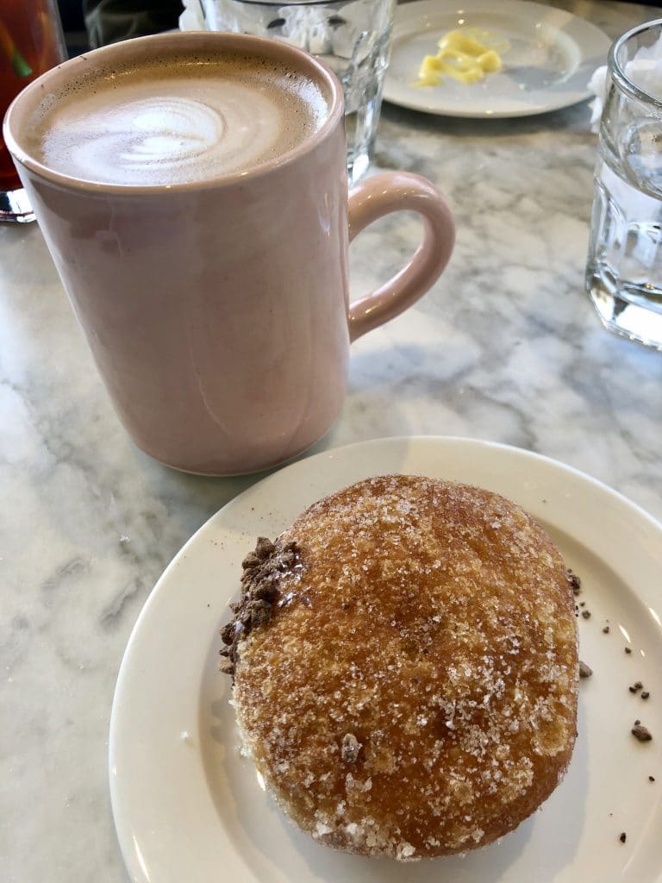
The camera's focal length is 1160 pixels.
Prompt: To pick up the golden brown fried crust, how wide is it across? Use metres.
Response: 0.086 m wide.

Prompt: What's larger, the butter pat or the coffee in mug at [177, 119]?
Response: The coffee in mug, at its longest.

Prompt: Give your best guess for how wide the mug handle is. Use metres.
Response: Close to 0.030 m.

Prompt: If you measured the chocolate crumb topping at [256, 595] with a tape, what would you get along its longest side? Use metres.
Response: 0.035 m, roughly.

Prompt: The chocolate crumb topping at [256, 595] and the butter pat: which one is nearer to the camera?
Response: Going with the chocolate crumb topping.

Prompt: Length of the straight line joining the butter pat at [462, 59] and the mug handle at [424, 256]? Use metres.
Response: That's roughly 0.204 m.

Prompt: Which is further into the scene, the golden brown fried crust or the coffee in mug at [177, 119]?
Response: the coffee in mug

